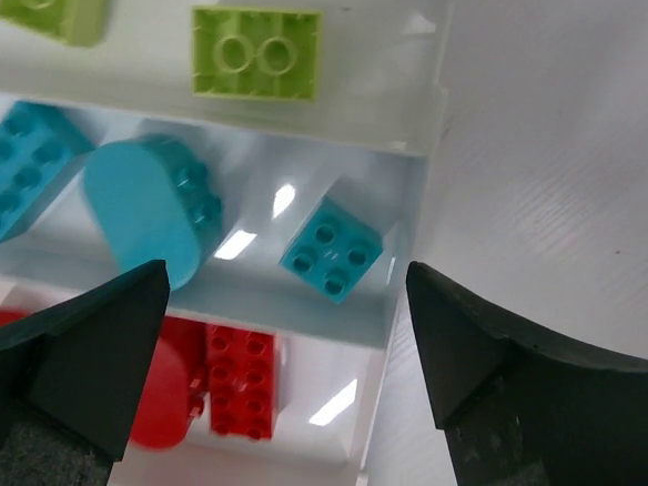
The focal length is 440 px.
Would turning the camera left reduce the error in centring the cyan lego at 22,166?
yes
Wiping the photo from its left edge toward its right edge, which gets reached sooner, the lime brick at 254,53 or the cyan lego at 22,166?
the cyan lego
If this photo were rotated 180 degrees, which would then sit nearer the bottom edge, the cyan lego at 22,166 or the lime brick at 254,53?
the lime brick
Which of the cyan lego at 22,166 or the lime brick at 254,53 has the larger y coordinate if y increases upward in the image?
the lime brick
